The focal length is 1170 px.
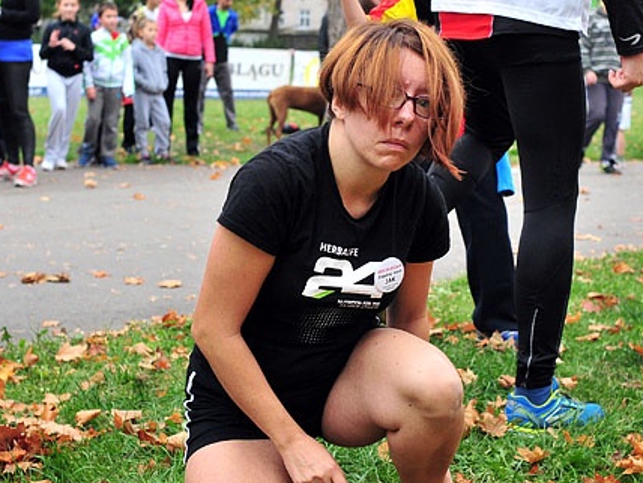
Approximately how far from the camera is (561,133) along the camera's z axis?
156 inches

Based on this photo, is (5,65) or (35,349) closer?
(35,349)

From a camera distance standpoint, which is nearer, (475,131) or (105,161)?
(475,131)

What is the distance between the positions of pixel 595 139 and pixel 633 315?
1325 cm

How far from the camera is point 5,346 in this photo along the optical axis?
17.6 feet

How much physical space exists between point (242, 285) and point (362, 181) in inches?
15.5

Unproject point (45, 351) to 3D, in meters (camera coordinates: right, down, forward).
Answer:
(-1.21, 0.48, 5.22)

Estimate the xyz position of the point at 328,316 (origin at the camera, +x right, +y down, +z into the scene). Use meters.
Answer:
(0.02, 0.19, 2.99)

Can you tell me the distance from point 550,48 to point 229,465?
1851mm

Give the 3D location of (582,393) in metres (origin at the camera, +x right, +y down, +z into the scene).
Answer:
(0.99, 0.58, 4.43)

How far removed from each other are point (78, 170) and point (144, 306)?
23.6 ft

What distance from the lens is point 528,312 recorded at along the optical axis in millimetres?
4061

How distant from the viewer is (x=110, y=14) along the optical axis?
46.1 ft

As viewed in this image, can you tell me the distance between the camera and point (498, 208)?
5.15 m

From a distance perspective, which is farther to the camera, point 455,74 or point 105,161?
point 105,161

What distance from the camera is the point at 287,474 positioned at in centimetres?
298

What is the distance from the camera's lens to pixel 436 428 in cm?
287

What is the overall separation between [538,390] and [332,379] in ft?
4.08

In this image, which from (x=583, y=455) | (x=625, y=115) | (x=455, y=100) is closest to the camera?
(x=455, y=100)

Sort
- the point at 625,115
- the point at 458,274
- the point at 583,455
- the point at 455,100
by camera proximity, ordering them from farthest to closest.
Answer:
the point at 625,115
the point at 458,274
the point at 583,455
the point at 455,100

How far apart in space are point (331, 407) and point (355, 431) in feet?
0.30

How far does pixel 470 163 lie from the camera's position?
14.6 feet

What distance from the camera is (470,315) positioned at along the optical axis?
19.3 ft
